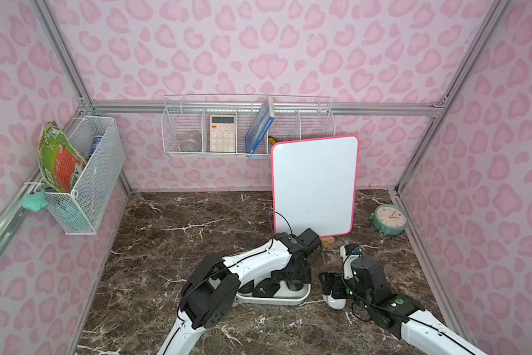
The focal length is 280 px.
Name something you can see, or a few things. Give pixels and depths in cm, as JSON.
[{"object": "white computer mouse", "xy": [336, 304], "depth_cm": 89.8}, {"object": "mint green alarm clock", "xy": [388, 219], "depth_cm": 109.0}, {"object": "pink framed whiteboard", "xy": [314, 184], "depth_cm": 91.3}]
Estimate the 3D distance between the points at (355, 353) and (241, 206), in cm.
65.7
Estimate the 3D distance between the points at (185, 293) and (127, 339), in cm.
40.8
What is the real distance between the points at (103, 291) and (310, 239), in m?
0.70
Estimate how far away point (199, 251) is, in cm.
104.0
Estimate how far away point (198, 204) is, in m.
1.19
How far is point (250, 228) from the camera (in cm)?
110.8
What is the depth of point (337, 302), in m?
0.90
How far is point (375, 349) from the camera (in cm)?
82.3
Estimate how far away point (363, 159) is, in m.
1.16
